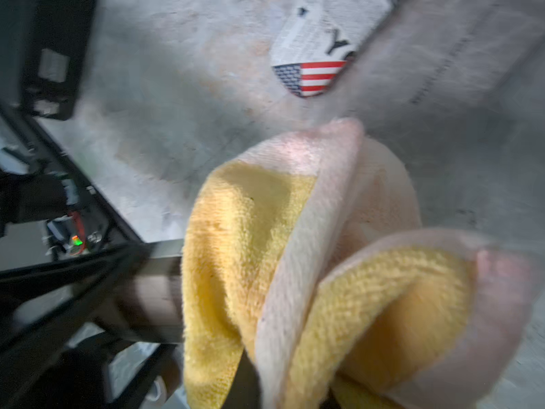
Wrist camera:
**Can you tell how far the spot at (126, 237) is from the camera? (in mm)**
Somewhere near 347 mm.

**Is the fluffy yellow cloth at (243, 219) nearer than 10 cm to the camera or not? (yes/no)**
yes

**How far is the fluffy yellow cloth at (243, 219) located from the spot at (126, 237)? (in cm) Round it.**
Roughly 34 cm.

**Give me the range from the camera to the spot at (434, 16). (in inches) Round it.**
7 in.

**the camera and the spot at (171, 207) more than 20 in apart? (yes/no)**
no

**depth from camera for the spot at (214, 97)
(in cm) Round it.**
27 cm, roughly.

